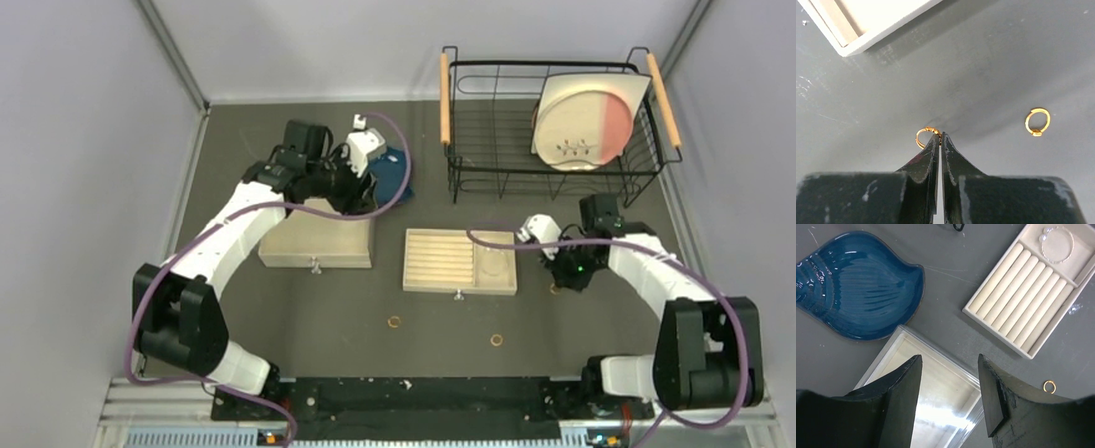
Q1. Between the pale wooden box seen at (936, 378) and the point at (1076, 327), which is further from where the shot was taken?
A1. The point at (1076, 327)

Q2. which one closer to camera, the point at (962, 373) or the point at (938, 289)?
A2. The point at (962, 373)

Q3. Which is the closer of the two, the blue leaf-shaped dish seen at (857, 284) or the point at (840, 404)?
A3. The point at (840, 404)

Q4. Tell me if the point at (804, 331) is beyond 0.1 m from the camera.
A4. Yes

Q5. Next, the distance between the point at (807, 369) and the blue leaf-shaped dish seen at (857, 284). I need it in metres.
A5. 0.159 m

Q6. Please tell me the depth of the point at (807, 369) as seen from the camera. I need it in metres.
A6. 0.291 m

Q7. Say the depth of the point at (1071, 368). I need it in metres.
A7. 0.315 m

